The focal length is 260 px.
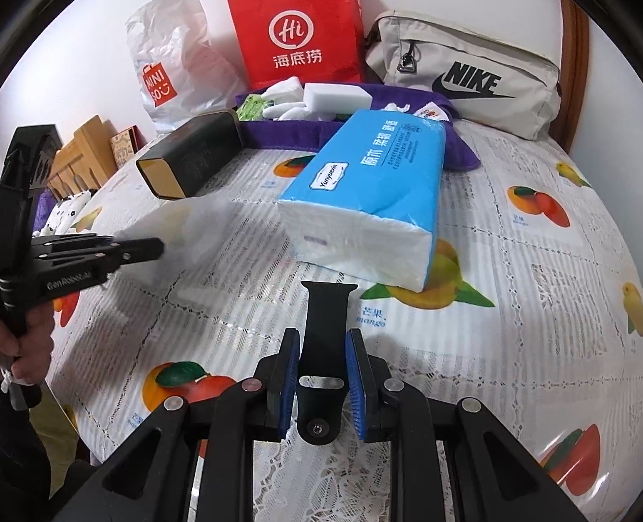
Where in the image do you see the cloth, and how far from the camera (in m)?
[192, 229], 0.210 m

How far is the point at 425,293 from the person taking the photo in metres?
0.15

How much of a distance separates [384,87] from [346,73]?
0.08 metres

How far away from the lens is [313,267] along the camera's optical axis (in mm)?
175

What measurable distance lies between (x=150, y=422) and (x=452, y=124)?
0.37 m

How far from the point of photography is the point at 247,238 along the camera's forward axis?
203mm

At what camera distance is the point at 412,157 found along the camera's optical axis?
0.15 metres

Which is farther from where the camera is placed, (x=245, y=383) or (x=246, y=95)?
(x=246, y=95)

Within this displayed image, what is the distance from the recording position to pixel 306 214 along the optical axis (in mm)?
139

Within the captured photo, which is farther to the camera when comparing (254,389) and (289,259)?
(289,259)

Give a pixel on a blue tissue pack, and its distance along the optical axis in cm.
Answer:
(371, 184), 13.3 cm

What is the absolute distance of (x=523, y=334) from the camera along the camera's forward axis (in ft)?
0.40

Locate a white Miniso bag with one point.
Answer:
(163, 71)

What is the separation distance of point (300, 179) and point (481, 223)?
0.15 metres

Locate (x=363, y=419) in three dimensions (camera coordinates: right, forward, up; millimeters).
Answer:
(13, 66, -48)

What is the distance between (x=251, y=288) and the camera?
0.17 m

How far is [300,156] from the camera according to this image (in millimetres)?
278

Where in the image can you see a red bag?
(296,34)

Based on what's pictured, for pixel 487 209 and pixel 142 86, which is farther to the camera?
pixel 142 86

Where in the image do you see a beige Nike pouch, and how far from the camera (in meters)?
(471, 75), 0.270 meters

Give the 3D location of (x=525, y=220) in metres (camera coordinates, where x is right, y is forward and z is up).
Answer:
(0.189, 0.180, 0.040)

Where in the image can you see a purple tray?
(276,138)

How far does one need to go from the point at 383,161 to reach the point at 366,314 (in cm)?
9.3
